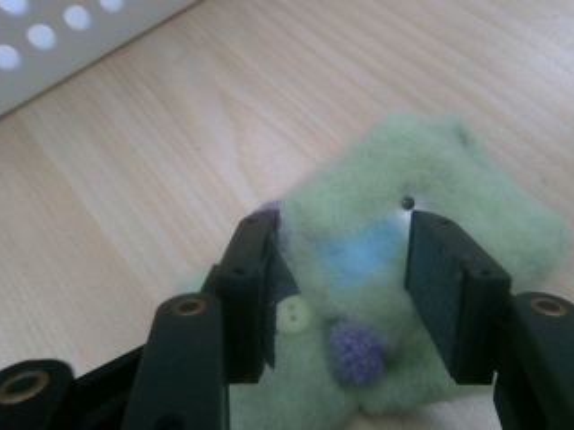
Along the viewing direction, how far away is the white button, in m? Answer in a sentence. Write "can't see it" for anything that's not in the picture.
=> Relative to the camera, the white button sits at a depth of 0.100m.
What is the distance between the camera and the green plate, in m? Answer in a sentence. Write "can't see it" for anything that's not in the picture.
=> can't see it
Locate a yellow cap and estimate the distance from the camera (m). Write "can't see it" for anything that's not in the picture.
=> can't see it
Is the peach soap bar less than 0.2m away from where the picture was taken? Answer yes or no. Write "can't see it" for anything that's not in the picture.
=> can't see it
